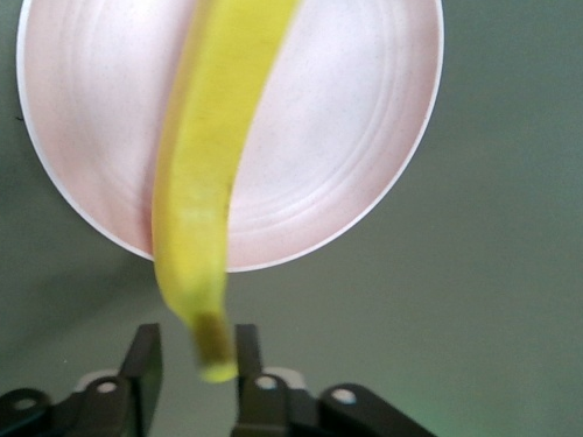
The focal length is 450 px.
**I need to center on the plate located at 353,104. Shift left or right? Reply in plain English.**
My answer: right.

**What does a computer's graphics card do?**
It produces the images that are shown on the screen.

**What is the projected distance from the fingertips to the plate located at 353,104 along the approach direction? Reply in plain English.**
8.5 cm along the approach axis.

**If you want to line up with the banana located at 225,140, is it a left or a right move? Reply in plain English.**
For the banana located at 225,140, it's right.

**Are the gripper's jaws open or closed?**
The jaws are open, with a gap between them.

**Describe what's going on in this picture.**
A yellow banana is in front of a round, pale pinkish plate, with one end near the two black jaws of a gripper. The surface behind them is a plain grey-green.

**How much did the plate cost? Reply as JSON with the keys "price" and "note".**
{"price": null, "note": "The photo doesn't show what the plate cost."}

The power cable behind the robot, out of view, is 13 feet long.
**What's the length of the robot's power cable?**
13 feet

